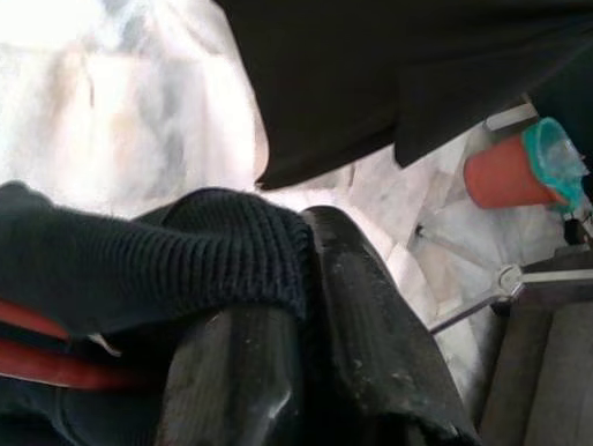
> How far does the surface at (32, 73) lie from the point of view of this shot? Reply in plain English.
It's 78 cm away.
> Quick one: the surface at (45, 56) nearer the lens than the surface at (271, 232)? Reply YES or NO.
NO.
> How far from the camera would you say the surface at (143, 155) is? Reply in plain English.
I'd estimate 87 cm.
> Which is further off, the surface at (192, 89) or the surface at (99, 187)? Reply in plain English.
The surface at (192, 89), it's more distant.
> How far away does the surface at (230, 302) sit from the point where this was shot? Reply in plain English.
The depth is 6 cm.
